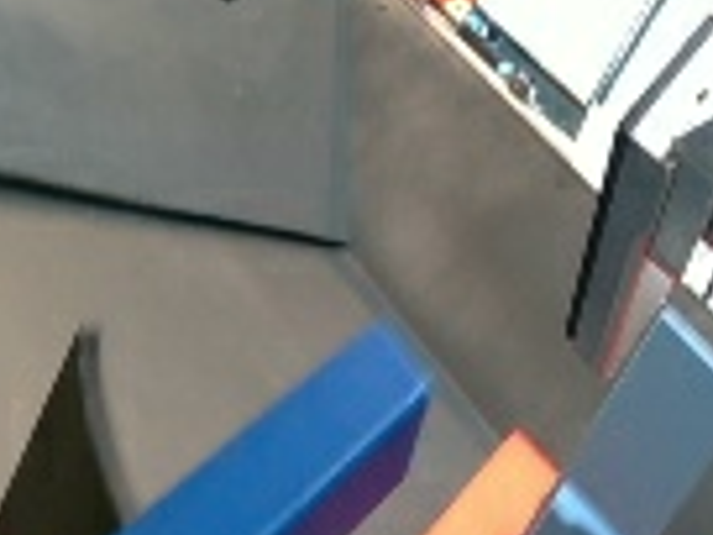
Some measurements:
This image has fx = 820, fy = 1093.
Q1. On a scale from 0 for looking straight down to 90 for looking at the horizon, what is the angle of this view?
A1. 73°

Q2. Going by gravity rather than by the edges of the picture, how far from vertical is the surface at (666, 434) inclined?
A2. 2°

